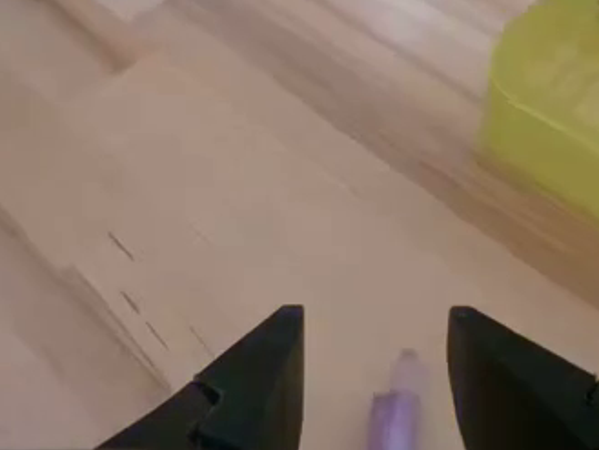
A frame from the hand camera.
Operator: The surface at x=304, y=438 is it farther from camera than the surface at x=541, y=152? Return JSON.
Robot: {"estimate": false}
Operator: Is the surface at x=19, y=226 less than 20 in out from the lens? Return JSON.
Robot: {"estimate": true}
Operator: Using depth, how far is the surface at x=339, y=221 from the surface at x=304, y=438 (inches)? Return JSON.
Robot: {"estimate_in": 3}
